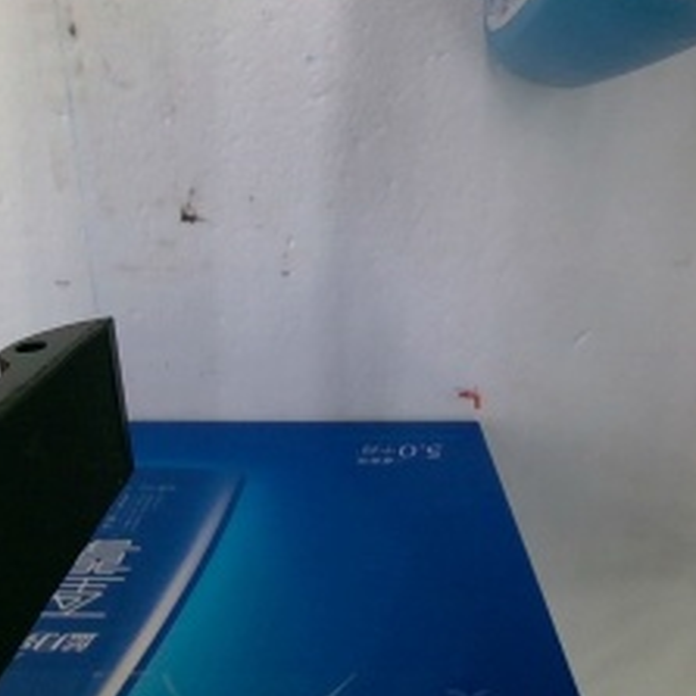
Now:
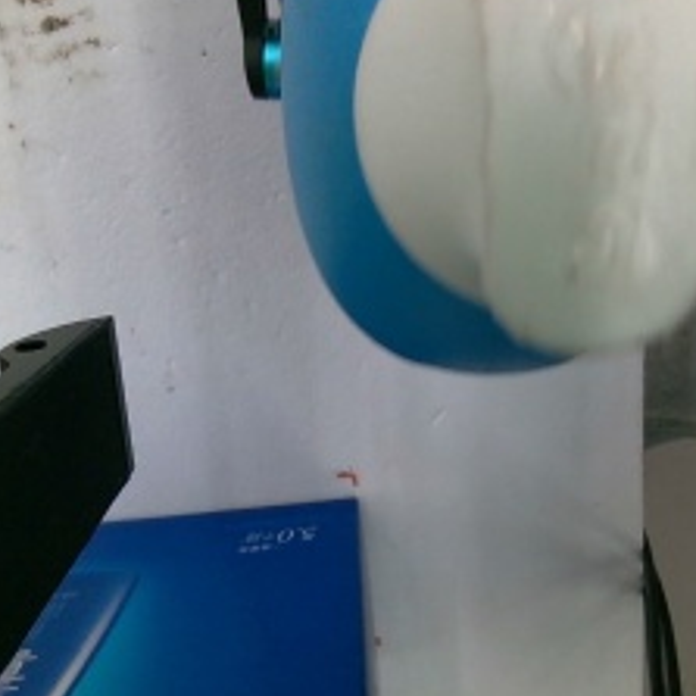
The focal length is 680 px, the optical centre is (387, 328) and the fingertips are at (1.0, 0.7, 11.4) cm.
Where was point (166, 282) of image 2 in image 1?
[299, 145]
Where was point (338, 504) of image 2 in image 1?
[459, 425]
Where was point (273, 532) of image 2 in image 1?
[392, 446]
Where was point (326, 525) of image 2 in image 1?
[451, 445]
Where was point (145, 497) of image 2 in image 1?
[244, 397]
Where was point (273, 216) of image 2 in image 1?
[431, 80]
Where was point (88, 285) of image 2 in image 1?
[209, 139]
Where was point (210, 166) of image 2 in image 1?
[369, 10]
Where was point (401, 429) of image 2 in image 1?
[537, 348]
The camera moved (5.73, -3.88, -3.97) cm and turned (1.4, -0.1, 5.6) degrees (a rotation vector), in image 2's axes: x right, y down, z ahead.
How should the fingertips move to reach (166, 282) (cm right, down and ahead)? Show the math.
Same point in image 1: (299, 145)
Lens distortion: small
Corrected for the turn = (299, 145) rotated by (-1.4, 0.1, -5.6) degrees = (284, 172)
Parallax in x = 284 - 166 = 118 px
Pixels from centre = 284 - 387 = -103 px
Depth = (focal length * move right - pixels from centre * move ahead) / parallax = (680 * 5.73 - (-103) * (-3.97)) / 118 = (3896.4 - 408.91) / 118 = 3487.49 / 118 = 29.6 cm
Right of the camera = (x - centre x) * depth / focal length = (166 - 387) * 29.6 / 680 = -9.6 cm
Down from the camera = (y - centre y) * depth / focal length = (282 - 328) * 29.6 / 680 = -2.0 cm
Offset = (right, down, depth) - fingertips = (-9.6, -2.0, 29.6) - (1.0, 0.7, 11.4) = (-10.6, -2.7, 18.2) cm
Between the fingers? no
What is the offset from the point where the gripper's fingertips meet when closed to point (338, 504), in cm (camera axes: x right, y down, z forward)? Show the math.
Same point in image 1: (459, 425)
Lens distortion: small
Corrected for the turn = (459, 425) rotated by (-1.4, 0.1, -5.6) degrees = (470, 434)
Parallax in x = 470 - 338 = 132 px
Pixels from centre = 470 - 387 = 83 px
Depth = (focal length * move right - pixels from centre * move ahead) / parallax = (680 * 5.73 - 83 * (-3.97)) / 132 = (3896.4 - (-329.51)) / 132 = 4225.91 / 132 = 32.0 cm
Right of the camera = (x - centre x) * depth / focal length = (338 - 387) * 32.0 / 680 = -2.3 cm
Down from the camera = (y - centre y) * depth / focal length = (504 - 328) * 32.0 / 680 = 8.3 cm
Offset = (right, down, depth) - fingertips = (-2.3, 8.3, 32.0) - (1.0, 0.7, 11.4) = (-3.3, 7.6, 20.6) cm
Between the fingers? no
